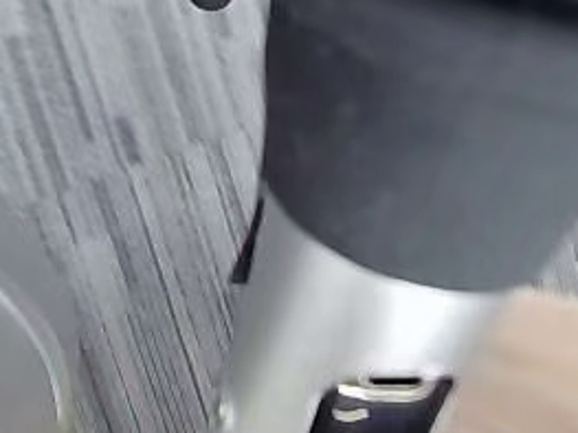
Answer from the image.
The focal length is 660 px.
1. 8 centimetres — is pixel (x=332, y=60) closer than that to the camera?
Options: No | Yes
Yes
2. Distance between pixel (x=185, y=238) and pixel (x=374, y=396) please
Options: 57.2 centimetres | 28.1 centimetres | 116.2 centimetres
57.2 centimetres
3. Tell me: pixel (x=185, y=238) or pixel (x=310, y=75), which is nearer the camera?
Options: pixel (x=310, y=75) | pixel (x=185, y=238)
pixel (x=310, y=75)
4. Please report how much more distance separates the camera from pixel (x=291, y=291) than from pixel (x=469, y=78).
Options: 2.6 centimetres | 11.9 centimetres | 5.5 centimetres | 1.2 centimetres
2.6 centimetres
